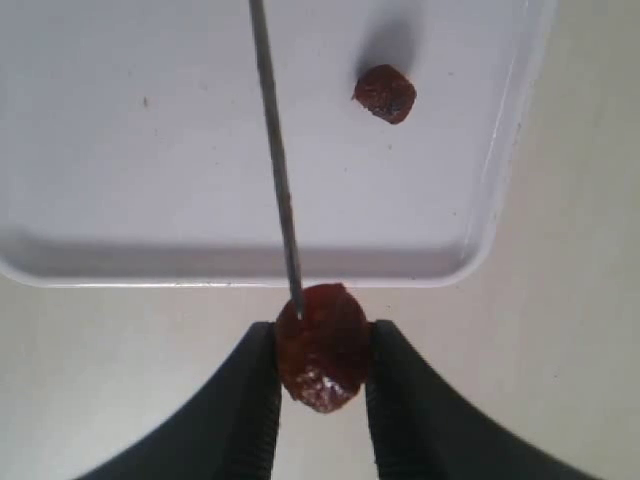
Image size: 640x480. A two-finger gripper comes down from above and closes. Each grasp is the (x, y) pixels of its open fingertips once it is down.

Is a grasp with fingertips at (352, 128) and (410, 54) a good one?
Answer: Yes

